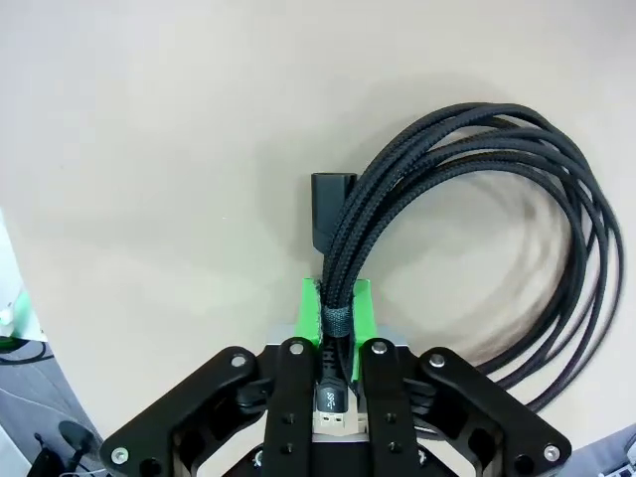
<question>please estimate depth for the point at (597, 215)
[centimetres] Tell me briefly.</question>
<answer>Roughly 14.2cm.</answer>
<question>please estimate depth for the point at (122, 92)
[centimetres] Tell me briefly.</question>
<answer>Roughly 13.1cm.</answer>
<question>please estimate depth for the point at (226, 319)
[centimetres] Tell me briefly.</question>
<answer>Roughly 17.3cm.</answer>
